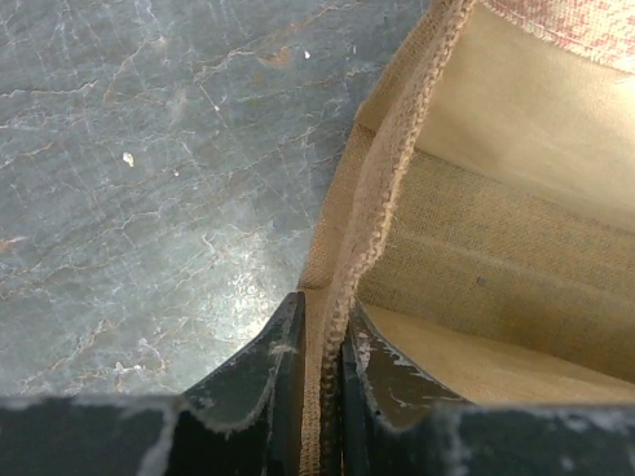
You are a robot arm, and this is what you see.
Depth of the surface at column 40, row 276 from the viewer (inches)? 14.2
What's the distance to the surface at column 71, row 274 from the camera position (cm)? 36.0
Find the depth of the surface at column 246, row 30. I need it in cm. 34.8
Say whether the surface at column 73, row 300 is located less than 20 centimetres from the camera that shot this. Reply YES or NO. NO
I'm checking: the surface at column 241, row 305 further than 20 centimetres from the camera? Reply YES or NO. YES
